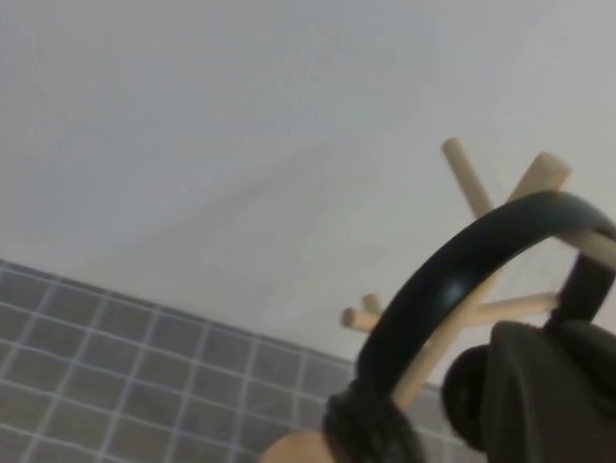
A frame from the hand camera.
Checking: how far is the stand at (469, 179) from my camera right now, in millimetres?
Close to 438 mm.

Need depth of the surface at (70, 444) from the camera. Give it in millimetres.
That's 532 mm.

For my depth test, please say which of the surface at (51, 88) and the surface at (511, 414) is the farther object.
The farther one is the surface at (51, 88).

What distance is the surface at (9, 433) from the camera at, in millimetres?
It's roughly 523 mm from the lens.

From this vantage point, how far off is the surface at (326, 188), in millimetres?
Depth: 592 mm.

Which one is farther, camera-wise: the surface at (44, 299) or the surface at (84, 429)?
The surface at (44, 299) is more distant.

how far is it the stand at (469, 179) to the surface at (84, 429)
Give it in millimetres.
Best guess: 348 mm.

